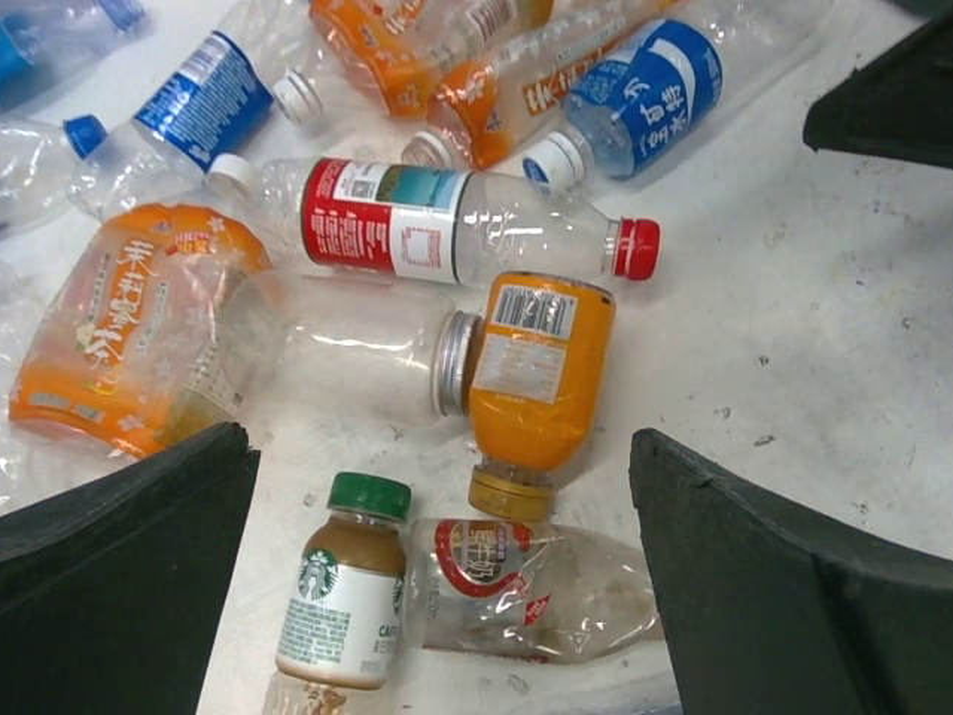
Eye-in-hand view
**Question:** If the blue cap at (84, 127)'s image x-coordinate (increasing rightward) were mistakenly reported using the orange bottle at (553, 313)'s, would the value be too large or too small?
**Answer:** too large

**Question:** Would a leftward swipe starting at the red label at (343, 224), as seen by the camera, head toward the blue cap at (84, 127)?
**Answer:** yes

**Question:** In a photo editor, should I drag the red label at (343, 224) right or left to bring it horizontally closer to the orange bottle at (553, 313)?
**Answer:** right

